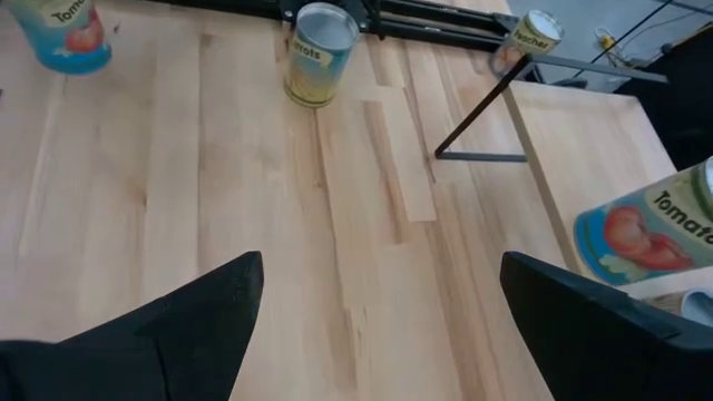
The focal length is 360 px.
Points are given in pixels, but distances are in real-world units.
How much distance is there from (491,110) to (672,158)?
2184mm

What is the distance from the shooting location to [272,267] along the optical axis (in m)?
0.361

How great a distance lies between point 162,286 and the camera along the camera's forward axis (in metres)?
0.323

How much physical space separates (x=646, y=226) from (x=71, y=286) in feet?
1.490

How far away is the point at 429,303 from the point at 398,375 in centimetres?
8.3

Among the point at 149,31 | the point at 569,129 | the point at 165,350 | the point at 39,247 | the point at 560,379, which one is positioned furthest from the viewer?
the point at 149,31

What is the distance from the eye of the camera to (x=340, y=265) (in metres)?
0.383

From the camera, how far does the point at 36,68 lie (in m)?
0.369

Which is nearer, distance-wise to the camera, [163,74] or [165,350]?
[165,350]

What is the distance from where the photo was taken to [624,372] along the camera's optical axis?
0.066m

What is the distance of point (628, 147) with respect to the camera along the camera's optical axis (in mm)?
384

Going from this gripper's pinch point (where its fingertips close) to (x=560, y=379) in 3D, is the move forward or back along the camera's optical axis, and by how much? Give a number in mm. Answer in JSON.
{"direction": "back", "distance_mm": 27}

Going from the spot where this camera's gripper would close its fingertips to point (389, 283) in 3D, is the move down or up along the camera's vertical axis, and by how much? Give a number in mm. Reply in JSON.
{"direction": "down", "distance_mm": 68}

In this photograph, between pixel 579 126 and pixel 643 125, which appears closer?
pixel 579 126

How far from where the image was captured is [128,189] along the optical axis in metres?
0.348

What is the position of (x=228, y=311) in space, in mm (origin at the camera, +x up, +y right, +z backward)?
(-25, -29, -82)

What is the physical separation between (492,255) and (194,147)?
371 mm

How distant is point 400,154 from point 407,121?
0.057 m

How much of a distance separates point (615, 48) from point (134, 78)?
3.122 m

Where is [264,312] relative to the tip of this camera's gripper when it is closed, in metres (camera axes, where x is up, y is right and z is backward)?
(-0.084, -0.095, -0.232)

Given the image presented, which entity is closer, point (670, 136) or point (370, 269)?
point (370, 269)

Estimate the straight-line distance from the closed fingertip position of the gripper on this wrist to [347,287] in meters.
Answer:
0.276

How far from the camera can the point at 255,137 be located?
415 millimetres

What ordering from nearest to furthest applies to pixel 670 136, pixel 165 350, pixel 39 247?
pixel 165 350
pixel 39 247
pixel 670 136

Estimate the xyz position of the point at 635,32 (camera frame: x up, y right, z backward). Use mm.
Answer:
(1299, 2140, -2742)

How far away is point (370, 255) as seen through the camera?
399mm

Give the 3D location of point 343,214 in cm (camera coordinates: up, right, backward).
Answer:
(-1.3, -1.2, -41.0)
